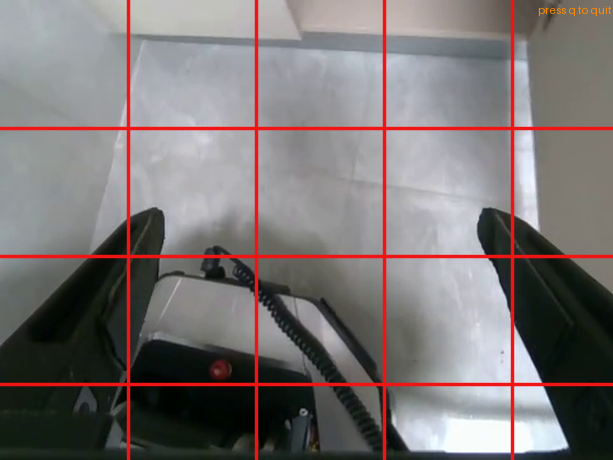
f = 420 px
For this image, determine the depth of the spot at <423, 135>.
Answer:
The camera is separated from the spot at <423, 135> by 78.3 centimetres.
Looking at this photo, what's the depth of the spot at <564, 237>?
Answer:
The spot at <564, 237> sits 51.3 centimetres from the camera.
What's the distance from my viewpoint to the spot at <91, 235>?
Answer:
The z-distance from the camera to the spot at <91, 235> is 91.8 centimetres.
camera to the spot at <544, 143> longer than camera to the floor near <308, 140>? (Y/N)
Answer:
N
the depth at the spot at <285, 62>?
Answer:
In this image, the depth of the spot at <285, 62> is roughly 86.4 centimetres.
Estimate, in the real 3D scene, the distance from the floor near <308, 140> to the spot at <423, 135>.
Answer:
The distance of the floor near <308, 140> from the spot at <423, 135> is about 21.8 centimetres.
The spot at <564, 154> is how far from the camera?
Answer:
Measured from the camera, the spot at <564, 154> is 51.2 centimetres away.
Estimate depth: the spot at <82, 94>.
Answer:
Looking through the camera, the spot at <82, 94> is about 82.2 centimetres away.
